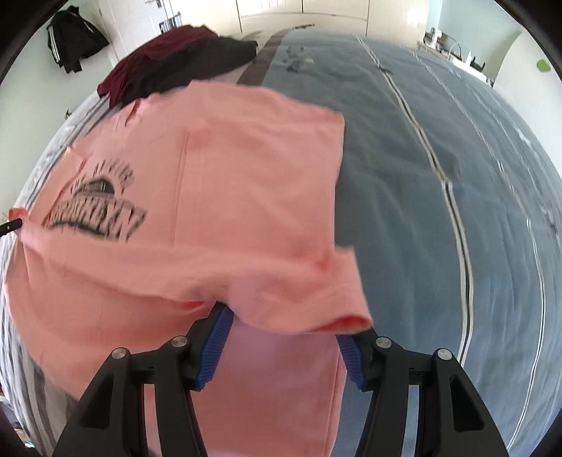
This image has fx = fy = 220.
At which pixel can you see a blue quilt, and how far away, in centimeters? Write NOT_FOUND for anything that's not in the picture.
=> [439, 158], 19.0 cm
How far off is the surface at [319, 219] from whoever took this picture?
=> About 15.3 cm.
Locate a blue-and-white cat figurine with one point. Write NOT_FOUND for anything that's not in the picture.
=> NOT_FOUND
